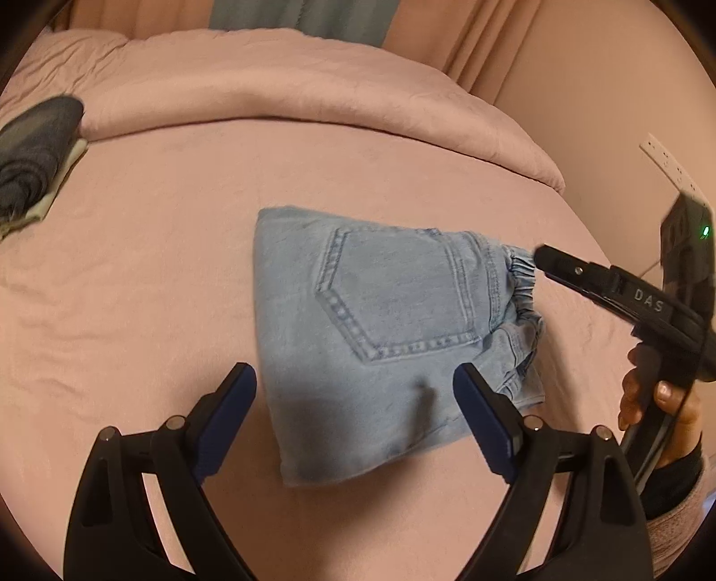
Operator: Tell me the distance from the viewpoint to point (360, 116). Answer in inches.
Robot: 14.5 in.
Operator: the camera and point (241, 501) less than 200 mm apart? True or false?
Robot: True.
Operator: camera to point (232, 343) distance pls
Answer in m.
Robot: 0.170 m.
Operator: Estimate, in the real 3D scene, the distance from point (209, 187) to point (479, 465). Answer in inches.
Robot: 13.6 in.
